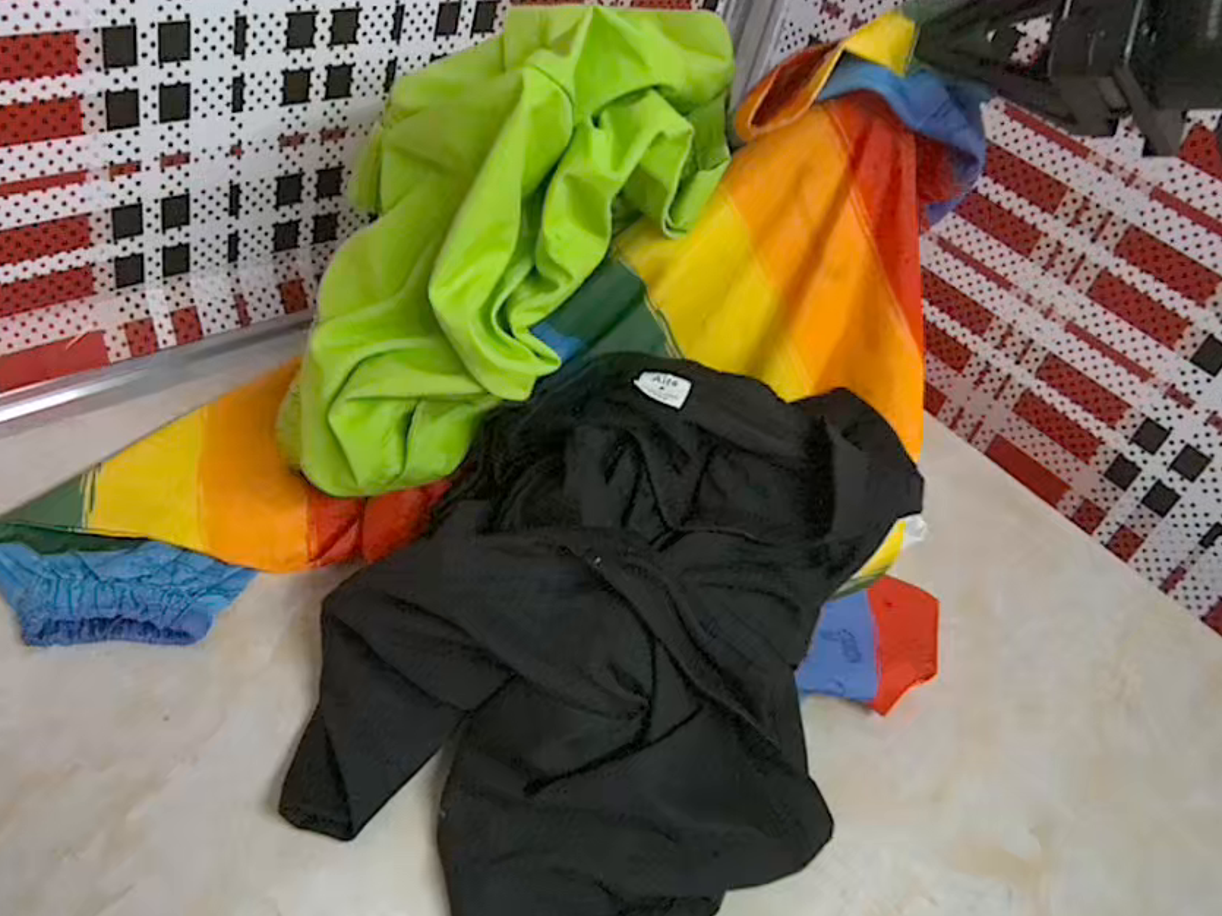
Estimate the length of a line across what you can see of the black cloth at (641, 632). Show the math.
Physical size ≈ 27.1 cm
Edges: (448, 890), (820, 396)
Apparent size = sqrt((820 - 448)^2 + (890 - 396)^2) = 618 px
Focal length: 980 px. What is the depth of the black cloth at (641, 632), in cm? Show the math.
Depth = focal length * physical size / apparent size = 980 * 27.1 / 618 = 43.0 cm
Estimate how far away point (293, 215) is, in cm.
67.3
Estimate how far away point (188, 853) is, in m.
0.41
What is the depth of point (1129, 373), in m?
0.69
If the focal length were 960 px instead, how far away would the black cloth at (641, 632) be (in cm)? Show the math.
Depth = focal length * physical size / apparent size = 960 * 27.1 / 618 = 42.1 cm
